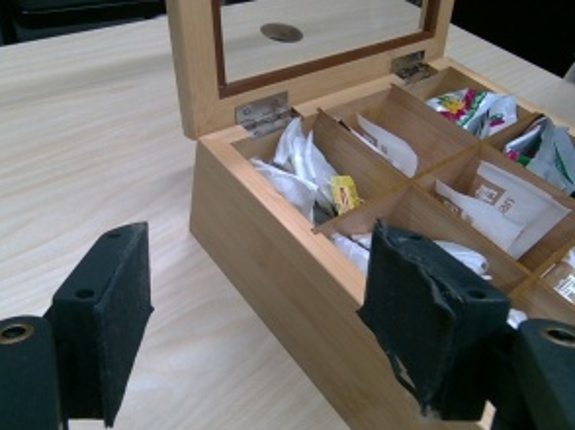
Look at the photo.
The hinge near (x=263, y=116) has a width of 1.9 cm.
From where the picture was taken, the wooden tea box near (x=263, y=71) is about 23.7 cm away.
